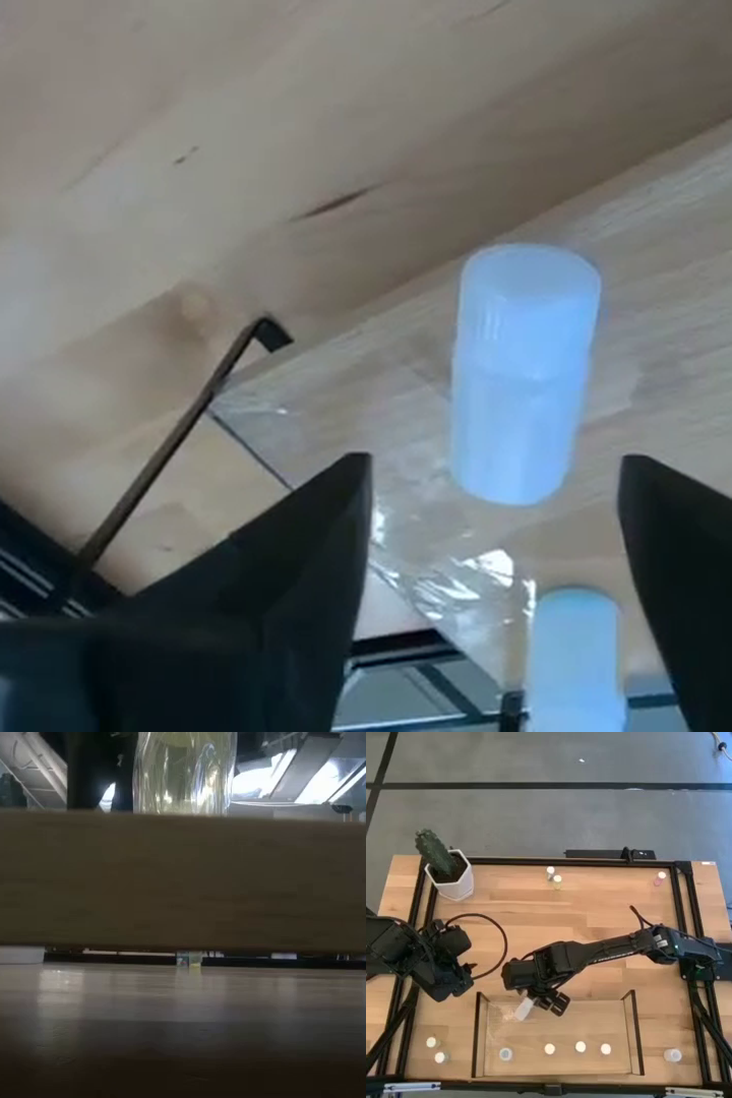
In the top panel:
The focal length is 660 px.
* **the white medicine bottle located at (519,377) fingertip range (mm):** 48
